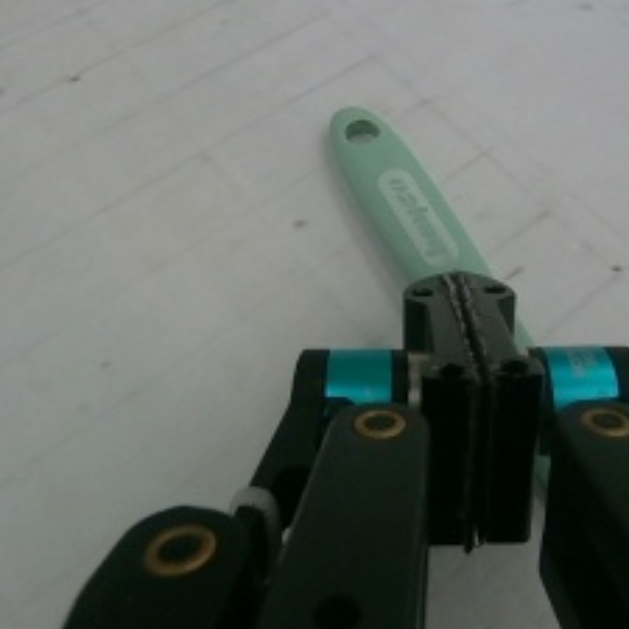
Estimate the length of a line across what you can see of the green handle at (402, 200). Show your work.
Real span: about 1.6 cm
Endpoints: (367, 225), (432, 181)
Apparent span = sqrt((432 - 367)^2 + (225 - 181)^2) = 78 px
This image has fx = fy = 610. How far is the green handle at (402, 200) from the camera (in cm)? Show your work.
Depth = focal length * real span / apparent span = 610 * 1.6 / 78 = 12.5 cm
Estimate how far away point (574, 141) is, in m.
0.135
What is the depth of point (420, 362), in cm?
8.1
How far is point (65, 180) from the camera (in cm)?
12.6
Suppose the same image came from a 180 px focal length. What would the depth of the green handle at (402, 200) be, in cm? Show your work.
Depth = focal length * real span / apparent span = 180 * 1.6 / 78 = 3.7 cm
